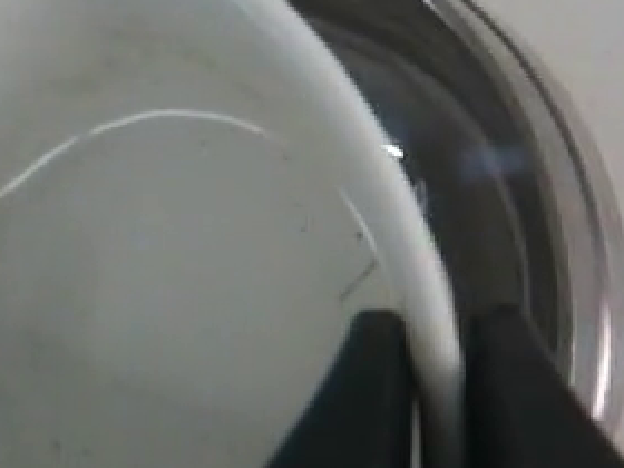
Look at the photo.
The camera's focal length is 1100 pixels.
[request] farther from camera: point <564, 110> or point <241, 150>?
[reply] Point <564, 110>
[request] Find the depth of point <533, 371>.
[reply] Roughly 10.1 centimetres
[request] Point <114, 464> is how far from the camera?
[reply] Roughly 16.2 centimetres
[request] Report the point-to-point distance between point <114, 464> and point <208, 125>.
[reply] Roughly 4.8 centimetres
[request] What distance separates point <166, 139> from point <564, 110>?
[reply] Roughly 12.3 centimetres
